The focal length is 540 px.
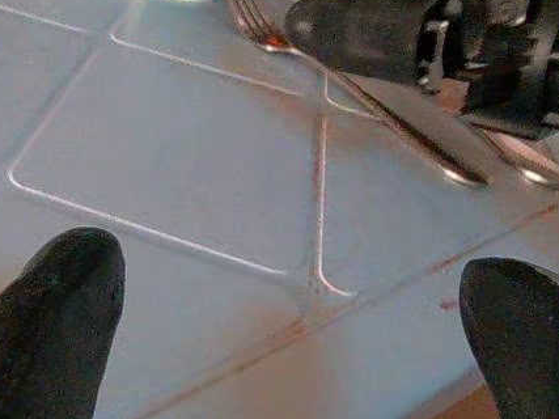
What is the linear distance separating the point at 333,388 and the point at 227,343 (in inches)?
1.23

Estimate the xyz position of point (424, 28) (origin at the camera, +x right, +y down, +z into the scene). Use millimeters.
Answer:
(45, -56, 170)

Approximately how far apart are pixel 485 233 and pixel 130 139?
0.138 metres

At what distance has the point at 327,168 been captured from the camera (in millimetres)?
211

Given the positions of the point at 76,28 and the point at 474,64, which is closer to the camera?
the point at 474,64

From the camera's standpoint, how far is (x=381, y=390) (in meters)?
0.145

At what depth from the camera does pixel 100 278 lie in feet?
0.290

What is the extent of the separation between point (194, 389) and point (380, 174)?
0.384 ft

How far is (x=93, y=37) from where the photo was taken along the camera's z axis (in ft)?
0.837

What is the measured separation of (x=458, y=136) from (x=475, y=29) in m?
0.087

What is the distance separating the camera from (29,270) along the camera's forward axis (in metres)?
0.085

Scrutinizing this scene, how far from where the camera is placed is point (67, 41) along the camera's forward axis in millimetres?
249

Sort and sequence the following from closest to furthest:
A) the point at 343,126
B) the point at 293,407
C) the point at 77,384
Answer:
the point at 77,384
the point at 293,407
the point at 343,126

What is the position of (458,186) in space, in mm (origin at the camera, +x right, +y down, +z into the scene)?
(72, -9, 218)

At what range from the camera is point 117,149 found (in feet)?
0.647

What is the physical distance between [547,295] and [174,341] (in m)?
0.096

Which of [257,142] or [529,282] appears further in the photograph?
[257,142]

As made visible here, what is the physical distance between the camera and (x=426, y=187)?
0.699 feet

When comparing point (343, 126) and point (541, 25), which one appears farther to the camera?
point (343, 126)

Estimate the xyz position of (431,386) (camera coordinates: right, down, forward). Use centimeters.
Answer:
(4.3, 5.0, 15.0)

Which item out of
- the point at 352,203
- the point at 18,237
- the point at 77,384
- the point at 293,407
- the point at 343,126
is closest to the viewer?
the point at 77,384

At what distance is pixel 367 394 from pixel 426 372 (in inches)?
0.82

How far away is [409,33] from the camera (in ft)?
0.562
